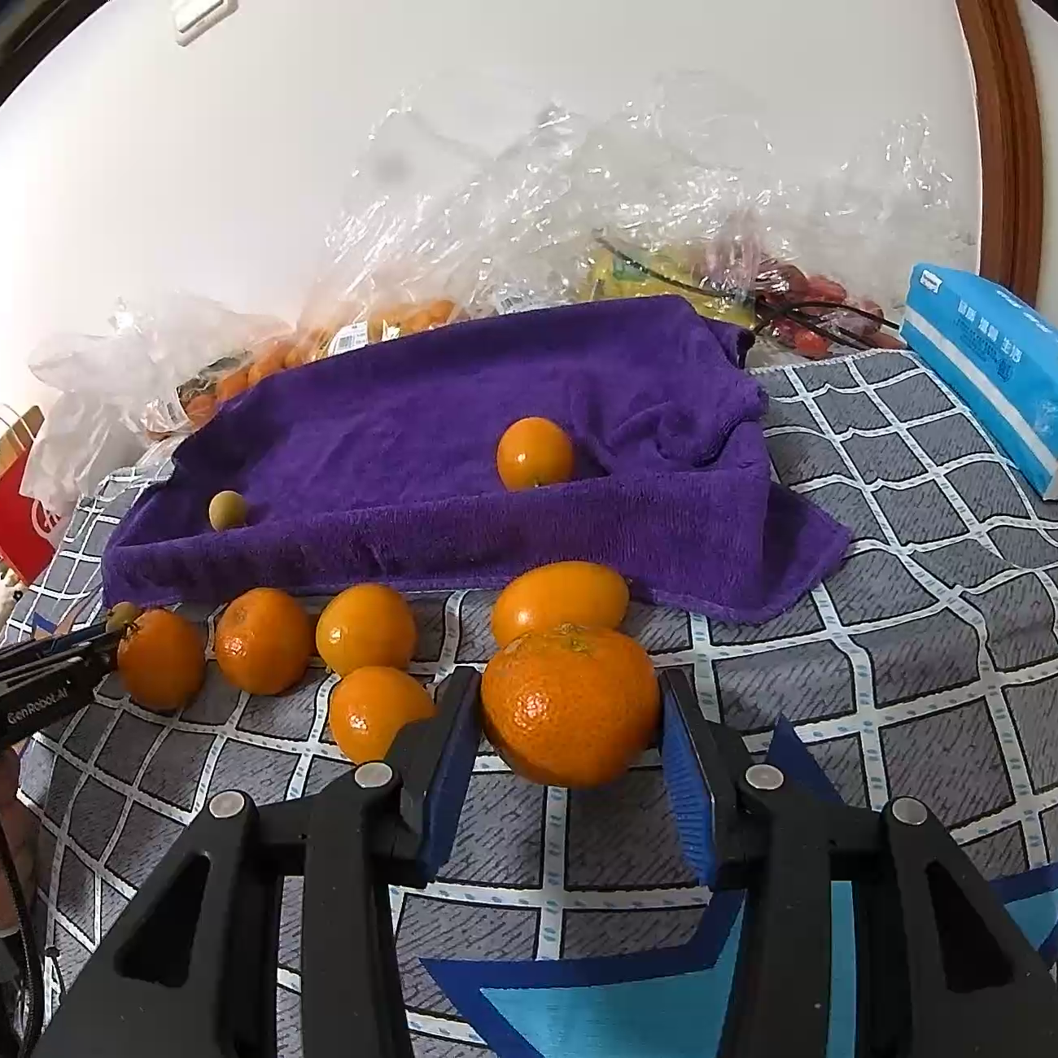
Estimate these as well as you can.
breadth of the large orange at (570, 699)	4 centimetres
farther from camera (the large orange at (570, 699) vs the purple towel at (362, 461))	the purple towel
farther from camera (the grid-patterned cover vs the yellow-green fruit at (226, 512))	the yellow-green fruit
